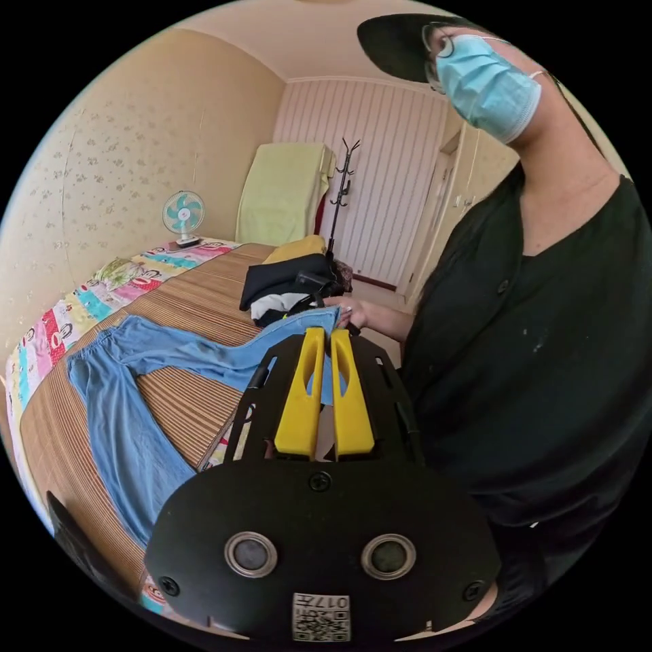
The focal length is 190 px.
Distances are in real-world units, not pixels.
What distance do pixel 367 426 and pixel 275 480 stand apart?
0.04 meters

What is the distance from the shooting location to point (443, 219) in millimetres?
1326

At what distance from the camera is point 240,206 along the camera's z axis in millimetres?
2045

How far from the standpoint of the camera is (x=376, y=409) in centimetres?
7.5

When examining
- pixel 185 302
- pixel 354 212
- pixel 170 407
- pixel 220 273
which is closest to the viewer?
pixel 170 407

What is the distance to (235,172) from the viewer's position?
1667mm

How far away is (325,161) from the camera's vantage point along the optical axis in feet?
5.91

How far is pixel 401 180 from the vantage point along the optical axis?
1.97 metres

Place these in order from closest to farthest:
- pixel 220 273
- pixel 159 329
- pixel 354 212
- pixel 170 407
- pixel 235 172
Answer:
pixel 170 407 < pixel 159 329 < pixel 220 273 < pixel 235 172 < pixel 354 212

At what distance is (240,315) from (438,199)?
2.69 meters

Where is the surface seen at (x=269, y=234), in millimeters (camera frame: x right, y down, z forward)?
(-748, -1258, 2193)

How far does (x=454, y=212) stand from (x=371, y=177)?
152.8 centimetres

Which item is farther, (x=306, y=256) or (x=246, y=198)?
(x=246, y=198)

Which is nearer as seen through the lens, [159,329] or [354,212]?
[159,329]

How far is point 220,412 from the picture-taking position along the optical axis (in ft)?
1.25

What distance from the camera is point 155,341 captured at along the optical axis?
0.49 m

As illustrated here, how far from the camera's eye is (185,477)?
0.24m

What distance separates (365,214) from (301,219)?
36.48 inches

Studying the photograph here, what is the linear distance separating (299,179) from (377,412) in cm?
259.2

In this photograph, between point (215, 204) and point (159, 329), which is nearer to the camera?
point (159, 329)

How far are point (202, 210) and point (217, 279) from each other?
3.110ft

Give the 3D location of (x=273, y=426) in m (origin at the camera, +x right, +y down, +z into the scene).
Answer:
(-0.021, 0.035, 0.067)

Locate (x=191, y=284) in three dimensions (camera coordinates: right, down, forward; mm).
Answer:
(-705, -254, 819)
